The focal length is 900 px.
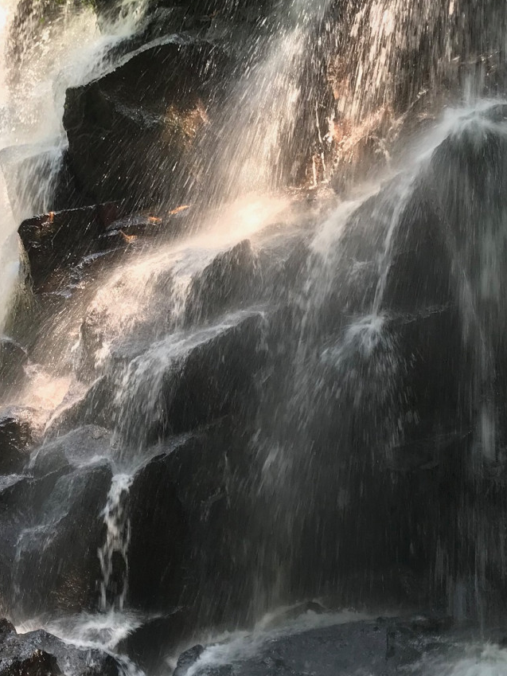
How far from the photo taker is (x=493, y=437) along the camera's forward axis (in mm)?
6937

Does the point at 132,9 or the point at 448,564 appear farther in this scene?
the point at 132,9

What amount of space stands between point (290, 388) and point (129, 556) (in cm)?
195

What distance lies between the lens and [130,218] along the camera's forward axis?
11620mm

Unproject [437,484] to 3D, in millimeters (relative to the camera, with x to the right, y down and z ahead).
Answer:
(1392, 1116, 6985)

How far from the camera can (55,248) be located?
442 inches

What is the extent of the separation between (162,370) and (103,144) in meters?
4.73

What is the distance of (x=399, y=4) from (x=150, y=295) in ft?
16.0

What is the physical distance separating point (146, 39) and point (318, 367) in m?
7.72

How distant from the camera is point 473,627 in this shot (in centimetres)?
640

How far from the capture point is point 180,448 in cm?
769

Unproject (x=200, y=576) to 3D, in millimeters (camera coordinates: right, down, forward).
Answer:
(-444, 1956, 7400)

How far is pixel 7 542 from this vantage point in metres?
7.53

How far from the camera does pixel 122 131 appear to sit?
11.7 m

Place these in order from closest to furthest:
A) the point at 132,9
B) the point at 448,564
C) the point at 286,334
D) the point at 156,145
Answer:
the point at 448,564
the point at 286,334
the point at 156,145
the point at 132,9

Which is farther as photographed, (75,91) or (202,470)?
(75,91)

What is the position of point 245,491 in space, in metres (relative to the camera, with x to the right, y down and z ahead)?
(-0.07, 1.29, 7.59)

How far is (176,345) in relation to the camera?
336 inches

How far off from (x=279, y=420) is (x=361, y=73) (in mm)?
5380

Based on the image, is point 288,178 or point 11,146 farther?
point 11,146

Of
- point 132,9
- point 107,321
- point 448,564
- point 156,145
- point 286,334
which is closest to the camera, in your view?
point 448,564

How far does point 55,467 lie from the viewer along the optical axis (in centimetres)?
803

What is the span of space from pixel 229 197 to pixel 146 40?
3573mm
